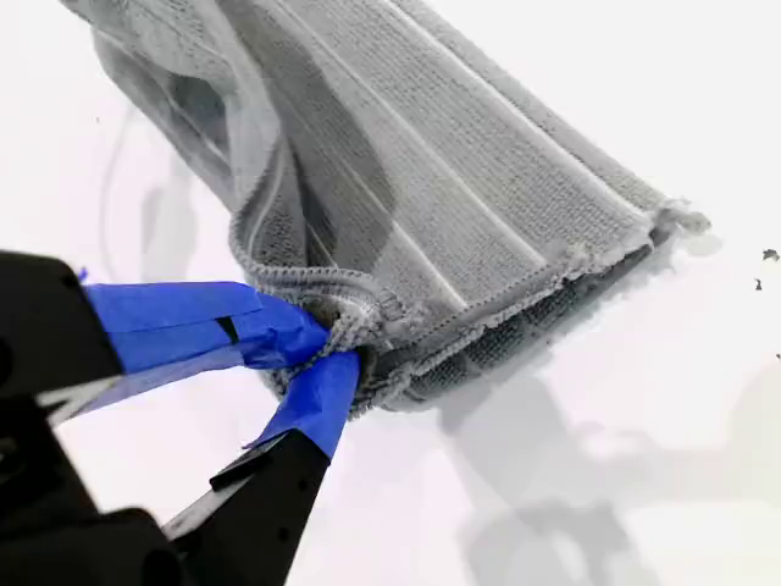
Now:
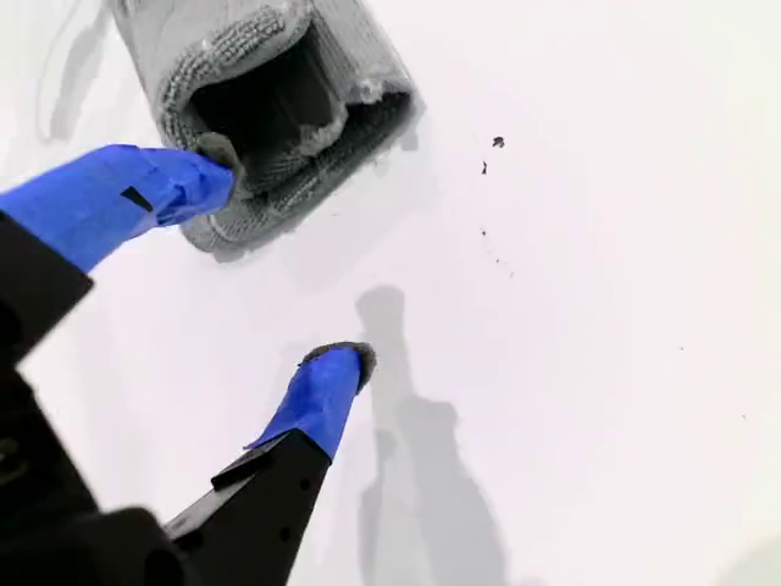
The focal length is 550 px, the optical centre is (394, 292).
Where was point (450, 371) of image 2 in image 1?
[758, 525]
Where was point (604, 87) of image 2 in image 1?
out of view
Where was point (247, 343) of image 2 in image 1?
[470, 501]
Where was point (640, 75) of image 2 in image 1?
out of view
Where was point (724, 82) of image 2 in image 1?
out of view
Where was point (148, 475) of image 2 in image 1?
out of view
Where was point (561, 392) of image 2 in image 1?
out of view
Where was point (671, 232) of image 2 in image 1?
out of view
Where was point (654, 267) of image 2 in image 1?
out of view
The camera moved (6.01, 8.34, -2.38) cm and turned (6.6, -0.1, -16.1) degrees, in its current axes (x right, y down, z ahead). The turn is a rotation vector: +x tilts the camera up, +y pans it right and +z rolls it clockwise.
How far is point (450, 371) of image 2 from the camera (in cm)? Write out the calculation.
In image 1: (758, 525)
Lens distortion: small
With the camera's turn undone = (758, 525) rotated by (-6.6, 0.1, 16.1) degrees = (691, 705)
Disparity in y = 705 - 371 = 334 px
Pixels from centre = 705 - 292 = 413 px
Depth = (focal length × move down - pixels from centre × move ahead) / disparity = (550 × 8.34 - 413 × (-2.38)) / 334 = (4587 - (-982.94)) / 334 = 5569.94 / 334 = 16.7 cm
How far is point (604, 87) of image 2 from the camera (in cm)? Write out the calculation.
In image 1: out of view, so can't triangulate
Depth by eye ≈ 15.5 cm
